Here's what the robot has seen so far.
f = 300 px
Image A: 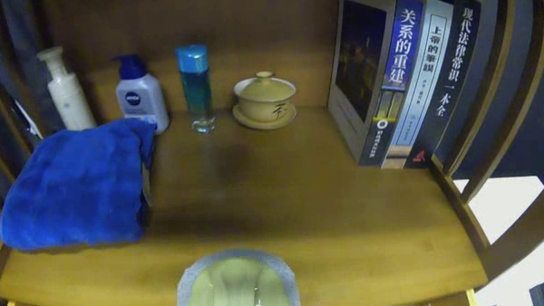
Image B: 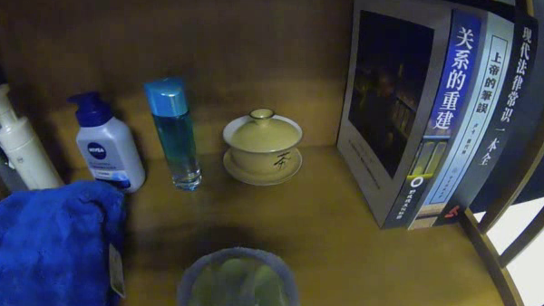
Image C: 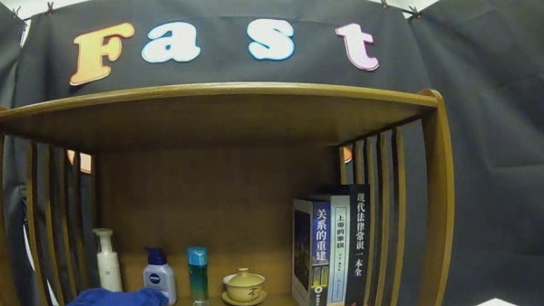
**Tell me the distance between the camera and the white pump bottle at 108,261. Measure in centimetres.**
47.8

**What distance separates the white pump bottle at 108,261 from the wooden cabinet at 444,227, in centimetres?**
57.3

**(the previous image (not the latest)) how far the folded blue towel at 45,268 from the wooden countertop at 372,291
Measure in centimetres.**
27.2

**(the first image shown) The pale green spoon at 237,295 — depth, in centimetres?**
12.6

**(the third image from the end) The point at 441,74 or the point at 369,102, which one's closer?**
point at 441,74

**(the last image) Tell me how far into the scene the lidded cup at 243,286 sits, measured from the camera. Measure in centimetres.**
50.3

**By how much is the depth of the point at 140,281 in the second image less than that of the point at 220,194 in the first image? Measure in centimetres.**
10.2

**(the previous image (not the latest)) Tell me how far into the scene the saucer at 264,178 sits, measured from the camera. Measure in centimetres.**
32.2

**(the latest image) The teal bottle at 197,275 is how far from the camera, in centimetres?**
50.6

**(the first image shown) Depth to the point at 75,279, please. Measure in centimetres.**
21.6

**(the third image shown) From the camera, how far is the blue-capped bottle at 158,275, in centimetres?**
49.5

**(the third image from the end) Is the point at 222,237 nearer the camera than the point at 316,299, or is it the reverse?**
point at 316,299

